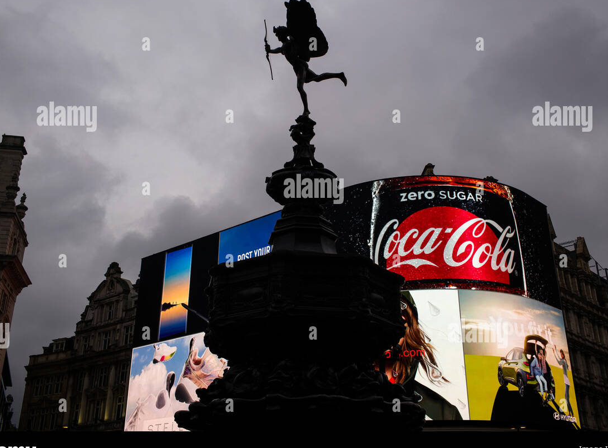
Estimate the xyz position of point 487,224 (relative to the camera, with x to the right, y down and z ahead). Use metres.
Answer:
(9.13, 0.04, 28.62)

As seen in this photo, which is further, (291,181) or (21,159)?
(21,159)

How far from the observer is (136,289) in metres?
53.8

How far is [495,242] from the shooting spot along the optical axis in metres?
28.5

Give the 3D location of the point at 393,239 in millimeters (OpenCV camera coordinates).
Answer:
(4404, 750, 28272)

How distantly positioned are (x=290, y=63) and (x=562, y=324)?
2680cm

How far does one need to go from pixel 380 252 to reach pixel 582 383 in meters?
19.4

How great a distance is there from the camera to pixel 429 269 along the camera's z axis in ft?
89.8

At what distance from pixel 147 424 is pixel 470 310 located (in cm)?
2108

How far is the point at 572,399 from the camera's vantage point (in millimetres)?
28369

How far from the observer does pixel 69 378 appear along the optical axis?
52212 mm

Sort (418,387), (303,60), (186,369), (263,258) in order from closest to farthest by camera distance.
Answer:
(263,258)
(303,60)
(418,387)
(186,369)

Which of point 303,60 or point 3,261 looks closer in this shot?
point 303,60

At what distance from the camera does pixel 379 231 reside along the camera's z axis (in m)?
28.6

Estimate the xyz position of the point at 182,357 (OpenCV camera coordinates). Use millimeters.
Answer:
(-7227, 7944, 34662)

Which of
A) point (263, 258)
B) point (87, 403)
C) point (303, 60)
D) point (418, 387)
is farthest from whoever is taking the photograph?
point (87, 403)

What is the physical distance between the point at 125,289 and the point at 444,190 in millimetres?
32609

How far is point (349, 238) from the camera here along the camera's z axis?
2928 centimetres

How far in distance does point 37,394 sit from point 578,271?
49.0 m

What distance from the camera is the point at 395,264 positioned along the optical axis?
27.7m

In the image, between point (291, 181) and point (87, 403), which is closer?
point (291, 181)

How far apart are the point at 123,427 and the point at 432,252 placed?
2658 centimetres
